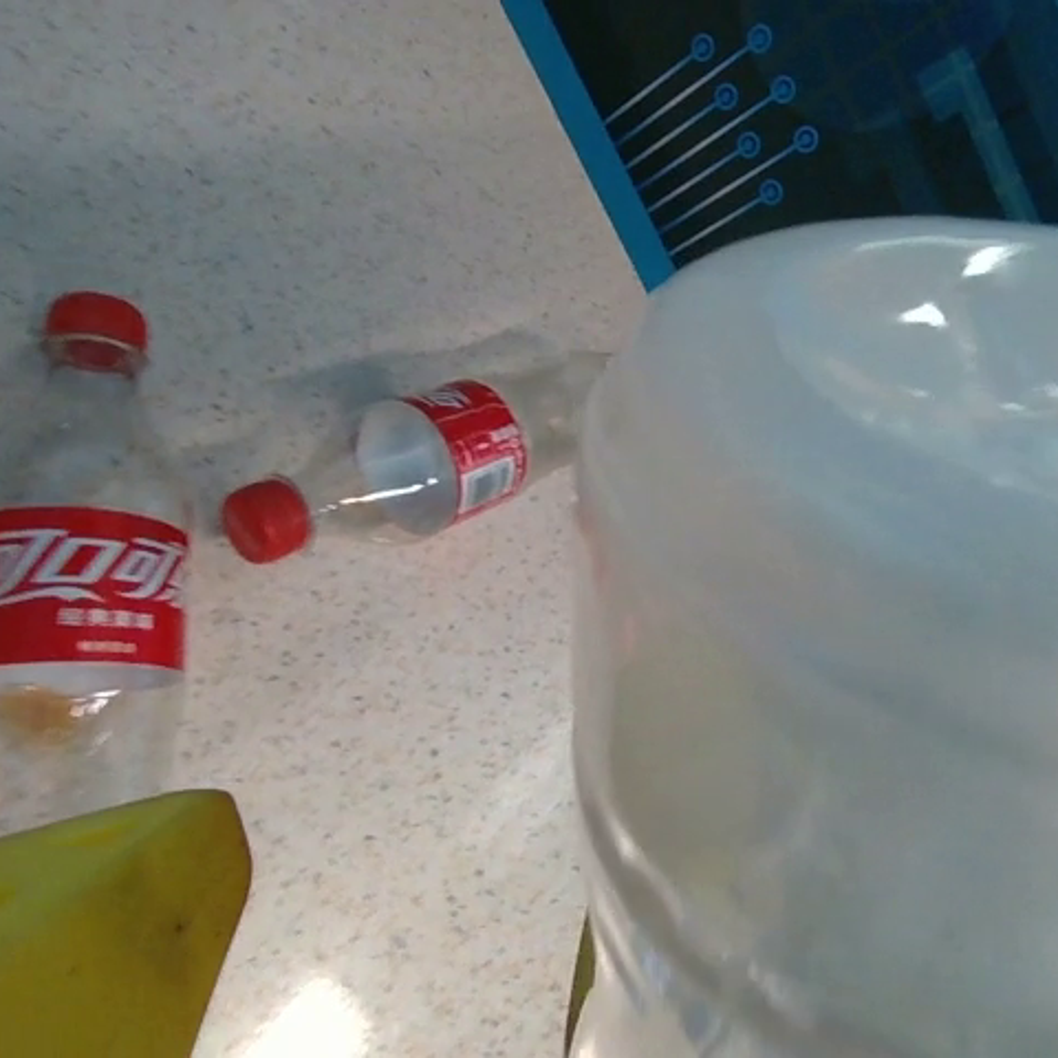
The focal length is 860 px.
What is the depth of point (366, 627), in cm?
37.5
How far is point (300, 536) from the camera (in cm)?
31.8
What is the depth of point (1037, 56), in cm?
50.9
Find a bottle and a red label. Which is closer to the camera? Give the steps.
Bottle: pixel (437, 457), depth ≈ 35.8 cm
Red label: pixel (56, 583), depth ≈ 23.9 cm
Comparison: 23.9 < 35.8
Closer to the camera: red label
